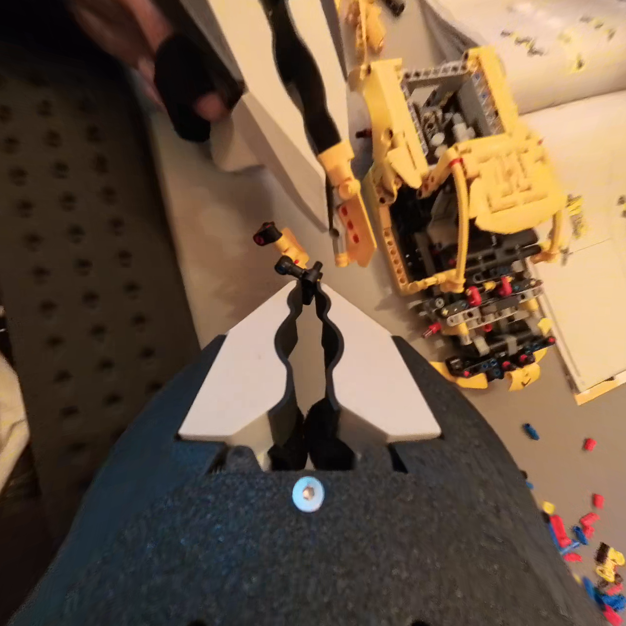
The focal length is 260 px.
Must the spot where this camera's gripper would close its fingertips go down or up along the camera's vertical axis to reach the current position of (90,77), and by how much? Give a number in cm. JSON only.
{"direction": "up", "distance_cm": 14.3}

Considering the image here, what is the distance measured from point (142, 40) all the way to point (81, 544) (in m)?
0.210

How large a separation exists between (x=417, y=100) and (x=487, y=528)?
12.13 inches

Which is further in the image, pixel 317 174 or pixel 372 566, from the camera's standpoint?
pixel 317 174

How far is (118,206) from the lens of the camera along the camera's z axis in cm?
17.1

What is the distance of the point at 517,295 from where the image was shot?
19.7 centimetres

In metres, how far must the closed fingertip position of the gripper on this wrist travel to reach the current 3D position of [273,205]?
0.094

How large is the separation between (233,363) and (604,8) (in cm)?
45.1

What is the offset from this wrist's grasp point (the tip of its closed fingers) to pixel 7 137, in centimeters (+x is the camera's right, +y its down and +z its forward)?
(-19.0, -9.5, 1.2)

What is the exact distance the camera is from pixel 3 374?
17.6cm

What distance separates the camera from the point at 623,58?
23.5cm

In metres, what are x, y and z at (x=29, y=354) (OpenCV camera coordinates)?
(-0.166, 0.024, 0.154)

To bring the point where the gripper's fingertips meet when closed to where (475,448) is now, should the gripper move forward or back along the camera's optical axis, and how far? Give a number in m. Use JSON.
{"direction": "back", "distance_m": 0.091}

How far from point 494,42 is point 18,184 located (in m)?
0.366

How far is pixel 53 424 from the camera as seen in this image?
15.2cm

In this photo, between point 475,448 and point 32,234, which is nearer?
point 475,448

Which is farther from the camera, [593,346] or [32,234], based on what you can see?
[593,346]

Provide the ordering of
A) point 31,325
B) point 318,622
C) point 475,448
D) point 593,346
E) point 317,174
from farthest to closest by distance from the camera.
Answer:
point 593,346 → point 31,325 → point 317,174 → point 475,448 → point 318,622

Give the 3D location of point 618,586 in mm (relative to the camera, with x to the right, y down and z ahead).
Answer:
(254, 228, 219)

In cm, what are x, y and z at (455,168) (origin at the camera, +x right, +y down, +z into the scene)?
(8.7, -8.8, 15.9)

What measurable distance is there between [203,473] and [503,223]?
0.196 meters

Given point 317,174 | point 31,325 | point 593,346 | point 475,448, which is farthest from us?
point 593,346

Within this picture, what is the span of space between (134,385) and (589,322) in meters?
0.375

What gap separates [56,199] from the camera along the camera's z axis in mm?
165

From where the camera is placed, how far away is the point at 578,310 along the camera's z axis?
0.791ft

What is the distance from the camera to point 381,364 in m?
0.083

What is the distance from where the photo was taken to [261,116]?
10.5 cm
